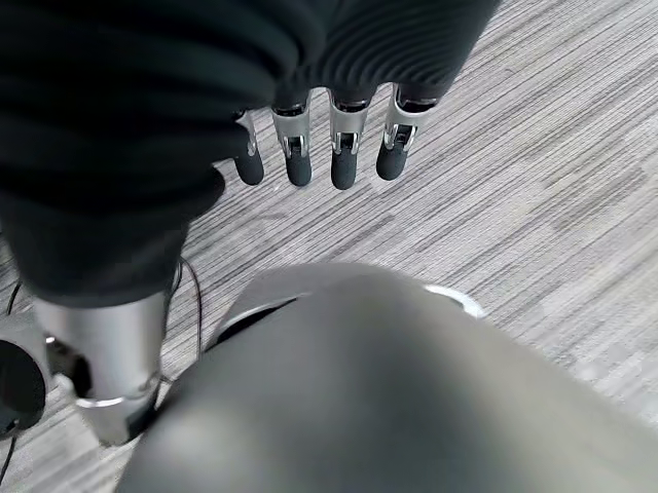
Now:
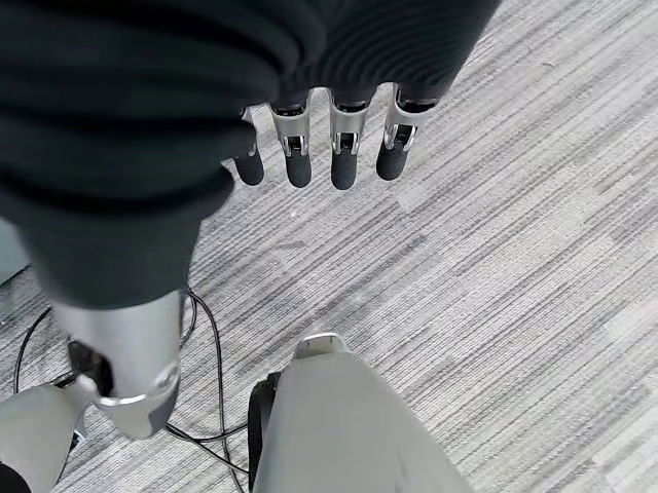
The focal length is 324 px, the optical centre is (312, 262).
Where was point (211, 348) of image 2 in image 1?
[194, 305]
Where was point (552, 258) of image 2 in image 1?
[500, 241]
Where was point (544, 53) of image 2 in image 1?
[507, 60]
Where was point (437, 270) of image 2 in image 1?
[401, 246]
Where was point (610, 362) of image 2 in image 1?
[543, 333]
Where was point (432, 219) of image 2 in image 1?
[400, 201]
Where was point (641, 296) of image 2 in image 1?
[573, 278]
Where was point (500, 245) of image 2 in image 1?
[456, 228]
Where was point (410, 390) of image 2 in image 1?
hidden
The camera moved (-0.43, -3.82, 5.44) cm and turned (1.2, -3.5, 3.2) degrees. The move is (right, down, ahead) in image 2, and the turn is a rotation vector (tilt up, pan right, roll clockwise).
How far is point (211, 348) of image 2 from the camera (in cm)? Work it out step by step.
In image 1: (194, 305)
Lens distortion: small
Without the rotation = (194, 305) rotated by (-1.2, 3.5, -3.2) degrees = (218, 317)
Shift in y = 317 - 348 = -31 px
Pixels from centre = 317 - 262 = 55 px
Depth = (focal length * move down - pixels from centre * move ahead) / shift = (324 * (-3.82) - 55 * 5.44) / (-31) = (-1237.68 - 299.2) / (-31) = -1536.88 / (-31) = 49.6 cm
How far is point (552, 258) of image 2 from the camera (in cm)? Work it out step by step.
In image 1: (500, 241)
Lens distortion: small
Without the rotation = (500, 241) rotated by (-1.2, 3.5, -3.2) degrees = (526, 236)
Shift in x = 526 - 552 = -26 px
Pixels from centre = 526 - 312 = 214 px
Depth = (focal length * move right - pixels from centre * move ahead) / shift = (324 * (-0.43) - 214 * 5.44) / (-26) = (-139.32 - 1164.16) / (-26) = -1303.48 / (-26) = 50.1 cm
